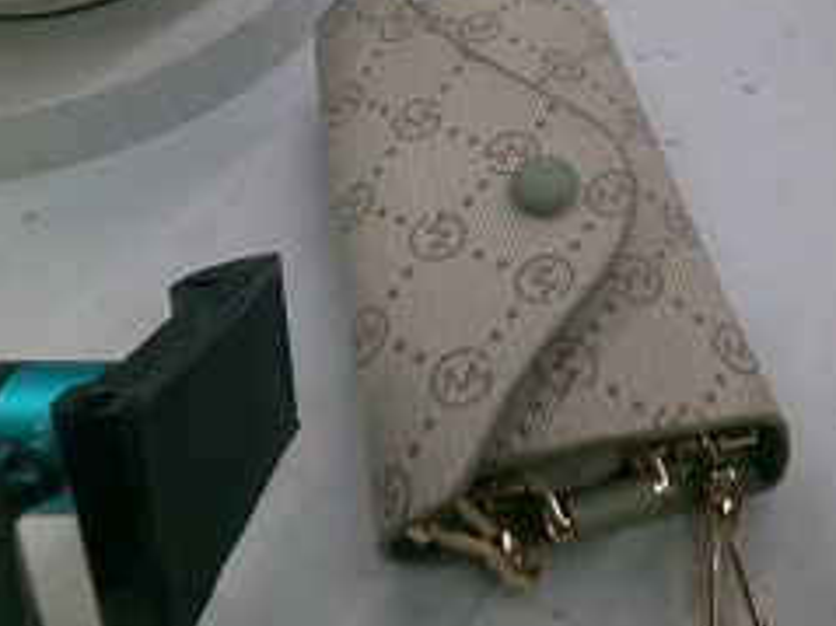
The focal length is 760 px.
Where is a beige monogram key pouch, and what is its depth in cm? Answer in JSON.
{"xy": [568, 410], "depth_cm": 10.1}
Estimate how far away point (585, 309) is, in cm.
10.8
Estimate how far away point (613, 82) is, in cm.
14.5
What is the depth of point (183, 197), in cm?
15.2
